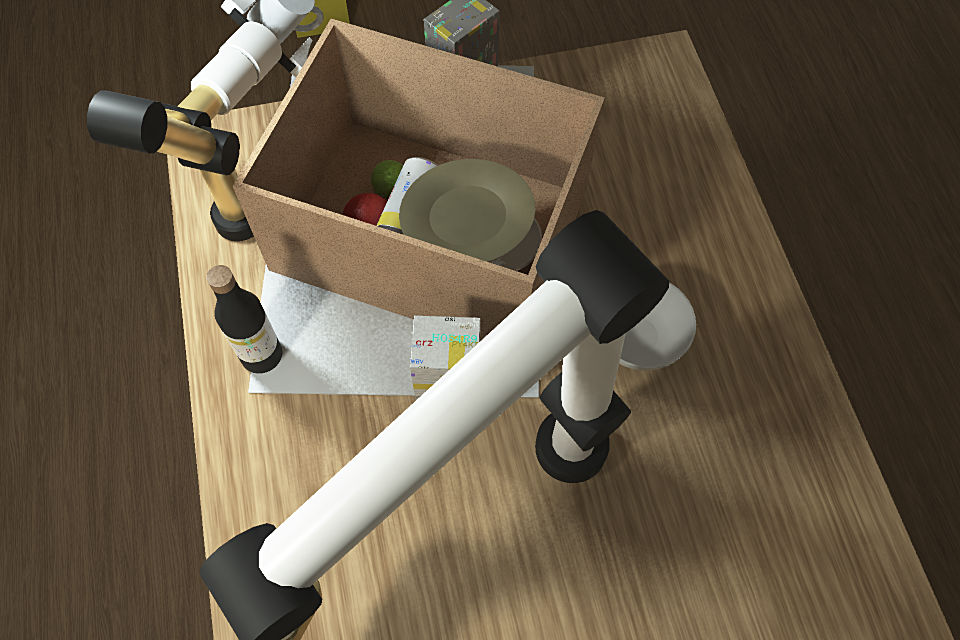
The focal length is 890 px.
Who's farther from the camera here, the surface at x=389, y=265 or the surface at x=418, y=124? surface at x=418, y=124
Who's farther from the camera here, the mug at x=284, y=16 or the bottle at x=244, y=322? mug
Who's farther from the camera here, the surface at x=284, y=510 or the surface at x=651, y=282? surface at x=284, y=510
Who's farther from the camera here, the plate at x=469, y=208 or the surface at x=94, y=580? surface at x=94, y=580
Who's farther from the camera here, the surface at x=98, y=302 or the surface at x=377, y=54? surface at x=98, y=302
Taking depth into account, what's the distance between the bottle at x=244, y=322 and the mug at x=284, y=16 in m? 0.49
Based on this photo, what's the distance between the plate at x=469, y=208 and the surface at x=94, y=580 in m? 1.25
